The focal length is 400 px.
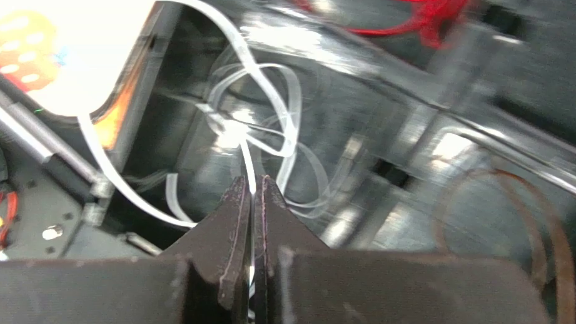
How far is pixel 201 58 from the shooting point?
221 millimetres

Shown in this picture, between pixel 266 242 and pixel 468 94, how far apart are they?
0.10m

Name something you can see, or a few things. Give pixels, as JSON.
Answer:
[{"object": "white cable", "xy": [273, 96]}]

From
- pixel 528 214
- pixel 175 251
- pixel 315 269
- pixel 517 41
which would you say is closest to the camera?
pixel 315 269

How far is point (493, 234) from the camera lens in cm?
23.6

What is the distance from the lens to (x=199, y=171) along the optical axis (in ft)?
0.90

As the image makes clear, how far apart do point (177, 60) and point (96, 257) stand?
0.20 m

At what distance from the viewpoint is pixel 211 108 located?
10.16 inches

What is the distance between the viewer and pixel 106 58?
26.3cm

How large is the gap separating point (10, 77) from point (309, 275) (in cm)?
33.2

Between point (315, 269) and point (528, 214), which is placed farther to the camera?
point (528, 214)

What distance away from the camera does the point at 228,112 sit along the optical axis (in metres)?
0.26

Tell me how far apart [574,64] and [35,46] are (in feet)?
1.10

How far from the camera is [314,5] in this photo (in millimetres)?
225

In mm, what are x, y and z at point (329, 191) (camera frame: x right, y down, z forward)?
(25, 18, 252)

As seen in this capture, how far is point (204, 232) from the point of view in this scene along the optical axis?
9.1 centimetres

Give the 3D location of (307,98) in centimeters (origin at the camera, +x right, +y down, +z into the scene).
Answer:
(1.1, -3.8, 23.9)

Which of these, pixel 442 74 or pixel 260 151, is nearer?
pixel 442 74
